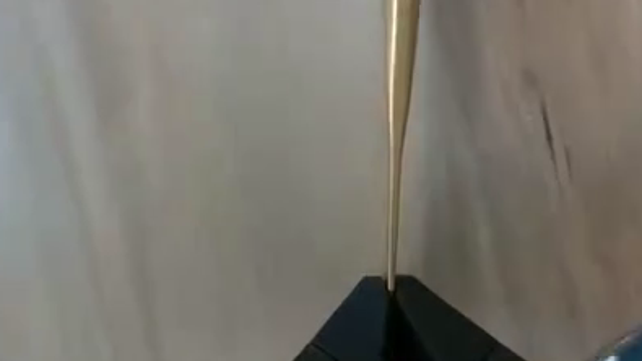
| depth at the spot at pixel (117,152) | 10.9 centimeters |
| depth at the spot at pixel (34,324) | 11.4 centimeters |
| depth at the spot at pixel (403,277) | 10.2 centimeters |
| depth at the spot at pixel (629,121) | 10.1 centimeters |
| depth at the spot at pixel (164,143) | 10.8 centimeters |
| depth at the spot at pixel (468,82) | 10.3 centimeters |
